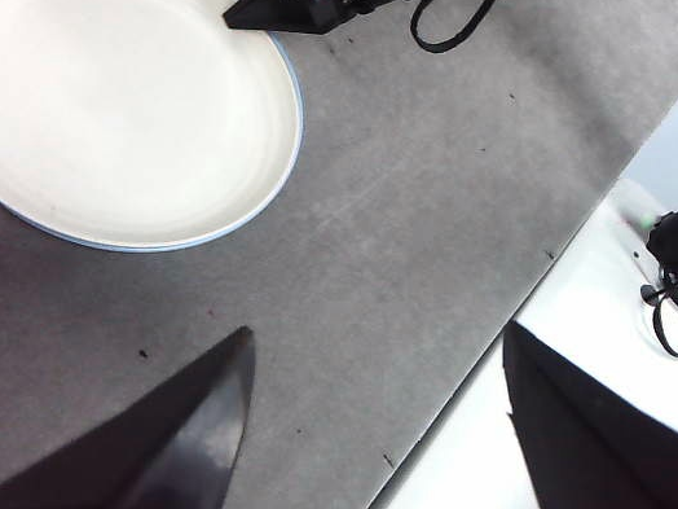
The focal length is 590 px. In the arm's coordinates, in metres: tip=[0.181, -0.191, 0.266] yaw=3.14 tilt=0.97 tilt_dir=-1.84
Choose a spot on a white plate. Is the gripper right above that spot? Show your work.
White plate: pixel (133, 124)
Spot straight below the gripper: (220, 485)
Offset right in the image ≈ -0.084 m
Offset up in the image ≈ 0.194 m
Image right, in the arm's axes = (cos(yaw), sin(yaw)) = (cos(3.14), sin(3.14)) = (-1.000, 0.002)
Image up, in the arm's axes = (-sin(yaw), cos(yaw)) = (-0.002, -1.000)
Move = offset right × image right + offset up × image up = -0.084 × (-1.000, 0.002) + 0.194 × (-0.002, -1.000) = (0.084, -0.194) m
New position = tip + move = (0.181, -0.191) + (0.084, -0.194) = (0.265, -0.385) m
Distance to move = √(0.084² + (-0.194)²) = 0.211 m
Lined up (within 0.02 m)? 0.211 ≥ 0.02, so no
